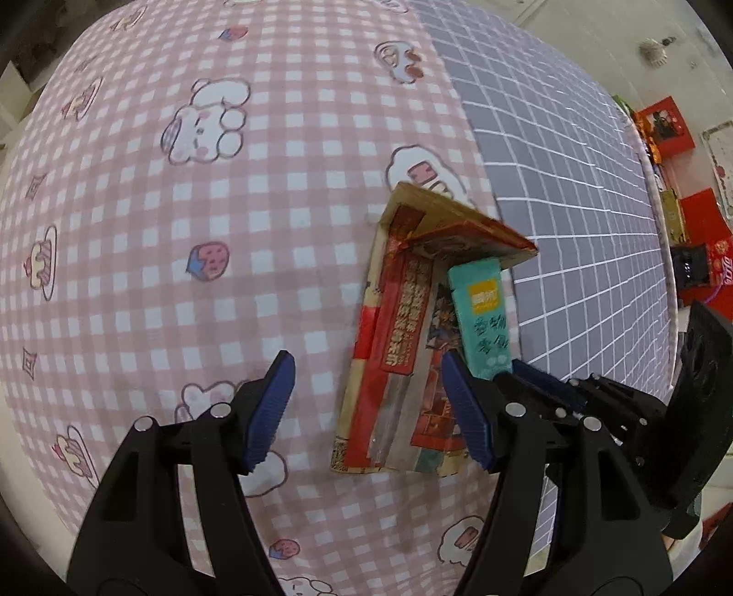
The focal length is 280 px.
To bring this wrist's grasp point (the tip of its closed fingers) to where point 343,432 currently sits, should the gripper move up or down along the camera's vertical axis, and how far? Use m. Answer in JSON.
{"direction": "down", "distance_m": 0.049}

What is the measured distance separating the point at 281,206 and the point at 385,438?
0.148 meters

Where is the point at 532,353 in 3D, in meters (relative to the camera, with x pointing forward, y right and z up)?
(0.200, 0.135, -0.059)

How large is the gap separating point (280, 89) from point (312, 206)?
100 millimetres

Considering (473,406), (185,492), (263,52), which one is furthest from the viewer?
(263,52)

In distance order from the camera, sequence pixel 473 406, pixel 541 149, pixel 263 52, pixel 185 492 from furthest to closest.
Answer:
pixel 541 149
pixel 263 52
pixel 185 492
pixel 473 406

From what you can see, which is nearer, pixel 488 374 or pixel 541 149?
pixel 488 374

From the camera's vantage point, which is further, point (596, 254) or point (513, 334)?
point (596, 254)

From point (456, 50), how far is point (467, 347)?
31.1 centimetres

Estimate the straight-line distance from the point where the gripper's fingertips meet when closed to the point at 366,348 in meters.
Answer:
0.022

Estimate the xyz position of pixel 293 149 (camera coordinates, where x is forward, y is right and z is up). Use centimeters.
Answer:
(16.2, -4.8, 8.5)

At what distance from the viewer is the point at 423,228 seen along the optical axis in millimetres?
162

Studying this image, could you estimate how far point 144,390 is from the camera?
11.9 centimetres

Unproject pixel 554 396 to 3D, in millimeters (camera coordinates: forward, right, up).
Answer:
(124, 104, -64)

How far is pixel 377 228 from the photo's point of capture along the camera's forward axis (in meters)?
0.172

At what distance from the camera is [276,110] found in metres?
0.161

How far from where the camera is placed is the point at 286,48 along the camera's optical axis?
16.8 cm

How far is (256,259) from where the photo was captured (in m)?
0.149

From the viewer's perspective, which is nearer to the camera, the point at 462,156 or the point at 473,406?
the point at 473,406

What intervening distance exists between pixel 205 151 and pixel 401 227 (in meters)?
0.135

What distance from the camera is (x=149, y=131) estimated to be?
0.132 m

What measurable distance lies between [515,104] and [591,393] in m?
0.292

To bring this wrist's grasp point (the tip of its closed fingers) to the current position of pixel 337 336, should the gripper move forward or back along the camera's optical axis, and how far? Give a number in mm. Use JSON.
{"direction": "forward", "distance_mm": 27}

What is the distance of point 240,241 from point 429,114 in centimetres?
17.4

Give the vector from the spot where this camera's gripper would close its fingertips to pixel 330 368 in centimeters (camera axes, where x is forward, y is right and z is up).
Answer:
(2.4, -2.2, -1.4)

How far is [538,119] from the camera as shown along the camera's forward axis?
0.819 feet

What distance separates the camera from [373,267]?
166 mm
